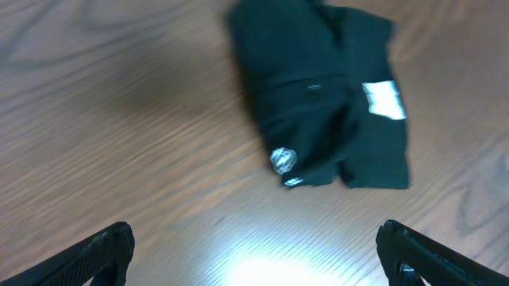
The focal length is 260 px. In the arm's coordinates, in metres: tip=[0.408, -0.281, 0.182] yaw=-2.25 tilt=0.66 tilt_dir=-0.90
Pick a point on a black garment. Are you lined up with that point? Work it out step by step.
Black garment: at (310, 47)
Where the gripper would land if lowered vertically: (225, 205)
Gap right in the image ~ 0.071 m
Gap up in the image ~ 0.151 m
Image right, in the arm's axes = (cos(yaw), sin(yaw)) = (cos(-2.25), sin(-2.25)) = (-0.628, -0.778)
Image up, in the arm's axes = (-sin(yaw), cos(yaw)) = (0.778, -0.628)
Move = gap right * image right + gap up * image up = 0.071 * (-0.628, -0.778) + 0.151 * (0.778, -0.628) = (0.073, -0.150) m
Goal = tip + move = (0.408, -0.281) + (0.073, -0.150) = (0.481, -0.431) m
Distance to move = sqrt(0.073**2 + (-0.150)**2) = 0.167 m
Lined up (within 0.02 m)? 0.167 >= 0.02, so no
